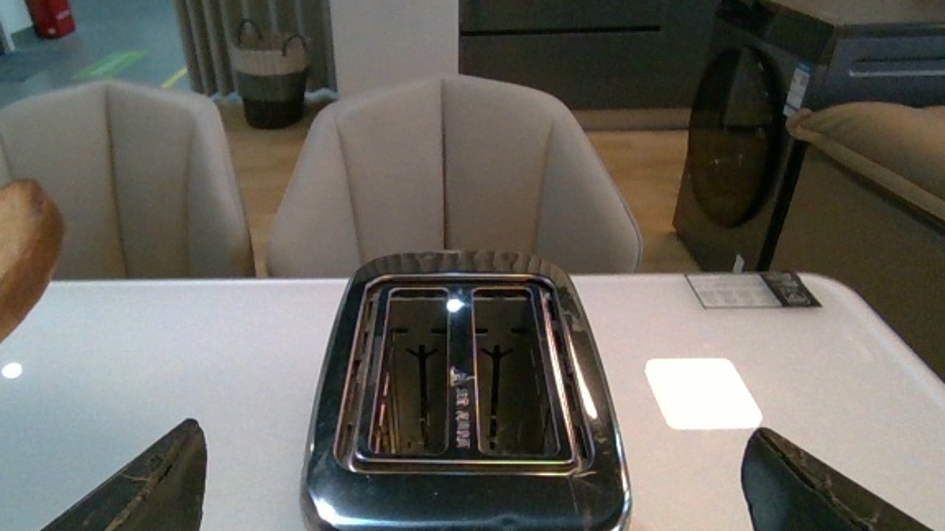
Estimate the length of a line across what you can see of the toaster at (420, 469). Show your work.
Real span ≈ 14.3 cm
Edges: (304, 469), (625, 469)
Span in pixels = 625 - 304 = 321 px
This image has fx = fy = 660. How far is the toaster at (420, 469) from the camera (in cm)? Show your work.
Distance = focal length × real span / span in pixels = 660 × 14.3 / 321 = 29.4 cm
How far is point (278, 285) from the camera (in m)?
0.800
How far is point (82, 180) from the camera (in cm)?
95.6
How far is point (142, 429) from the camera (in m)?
0.582
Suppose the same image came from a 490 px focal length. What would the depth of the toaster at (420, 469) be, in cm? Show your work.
Distance = focal length × real span / span in pixels = 490 × 14.3 / 321 = 21.8 cm
